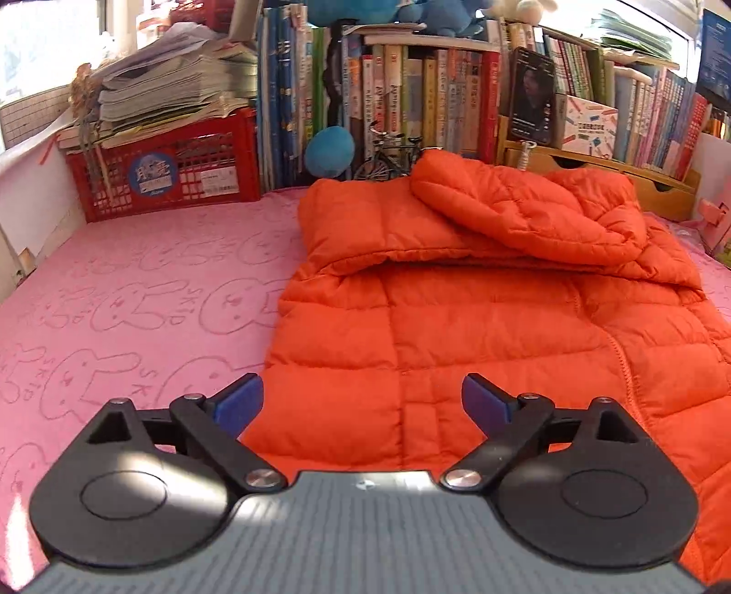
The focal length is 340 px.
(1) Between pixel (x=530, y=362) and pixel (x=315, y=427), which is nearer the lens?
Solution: pixel (x=315, y=427)
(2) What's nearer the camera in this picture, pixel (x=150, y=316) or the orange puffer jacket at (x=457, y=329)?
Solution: orange puffer jacket at (x=457, y=329)
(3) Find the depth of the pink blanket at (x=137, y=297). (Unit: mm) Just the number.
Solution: 284
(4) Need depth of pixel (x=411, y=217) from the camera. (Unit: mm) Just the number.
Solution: 265
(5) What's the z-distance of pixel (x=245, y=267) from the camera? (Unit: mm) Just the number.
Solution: 324
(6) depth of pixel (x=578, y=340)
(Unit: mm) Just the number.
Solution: 197
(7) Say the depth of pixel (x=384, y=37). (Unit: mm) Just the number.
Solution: 384
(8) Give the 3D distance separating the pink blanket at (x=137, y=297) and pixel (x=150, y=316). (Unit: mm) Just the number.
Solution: 44
